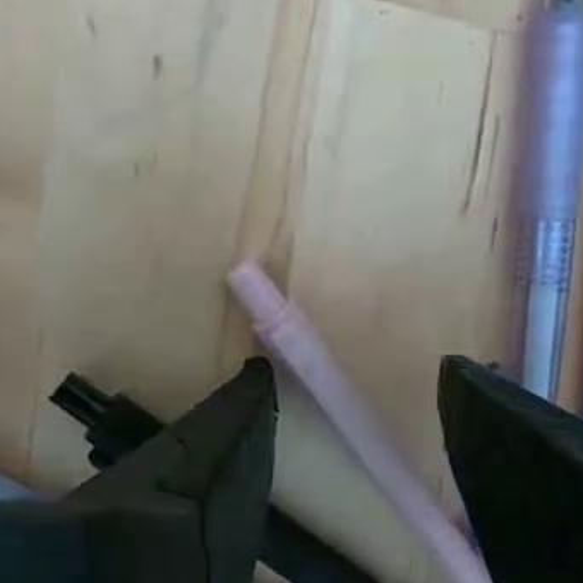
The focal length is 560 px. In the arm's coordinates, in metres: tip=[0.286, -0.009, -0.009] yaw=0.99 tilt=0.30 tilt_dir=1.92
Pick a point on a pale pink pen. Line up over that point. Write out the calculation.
Pale pink pen: pixel (343, 420)
Going straight down, the gripper lands at: (354, 374)
Offset right in the picture ~ -0.003 m
Offset up in the picture ~ -0.009 m
Picture right, in the arm's axes = (cos(yaw), sin(yaw)) = (cos(0.99), sin(0.99)) = (0.549, 0.836)
Picture up, in the arm's axes = (-sin(yaw), cos(yaw)) = (-0.836, 0.549)
Move = offset right * picture right + offset up * picture up = -0.003 * (0.549, 0.836) + (-0.009) * (-0.836, 0.549) = (0.006, -0.007) m
Goal = tip + move = (0.286, -0.009) + (0.006, -0.007) = (0.292, -0.016) m
Distance to move = sqrt(0.006**2 + (-0.007)**2) = 0.009 m
Already lined up (within 0.02 m)? 0.009 < 0.02, so yes
